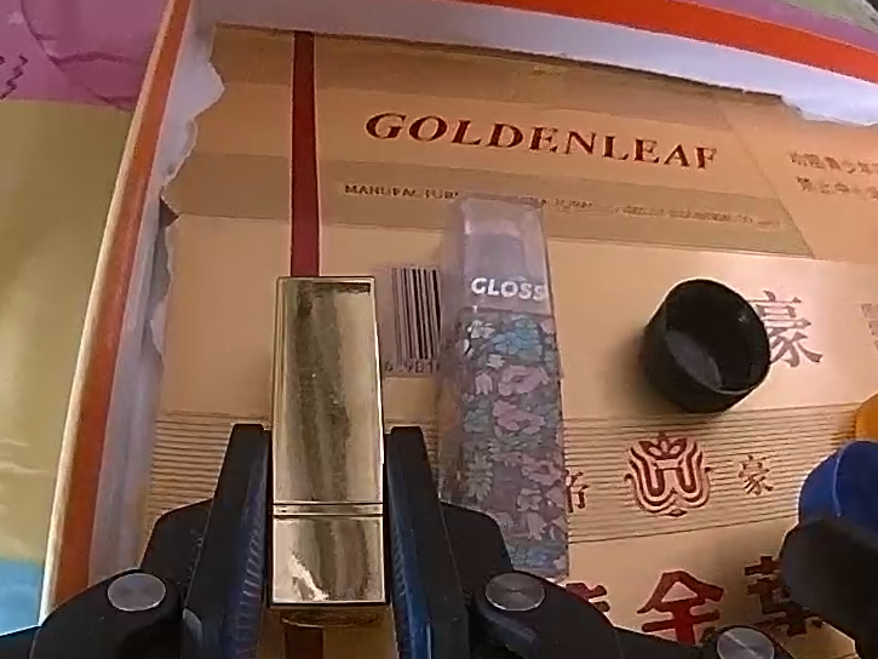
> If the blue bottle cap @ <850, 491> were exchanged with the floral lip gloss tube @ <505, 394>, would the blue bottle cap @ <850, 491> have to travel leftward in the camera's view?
Yes
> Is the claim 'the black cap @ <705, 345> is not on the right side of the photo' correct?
No
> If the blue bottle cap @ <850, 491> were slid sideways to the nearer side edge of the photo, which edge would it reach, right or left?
Right
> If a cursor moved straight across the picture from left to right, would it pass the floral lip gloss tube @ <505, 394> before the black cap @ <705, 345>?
Yes
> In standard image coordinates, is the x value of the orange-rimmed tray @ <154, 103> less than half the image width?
Yes
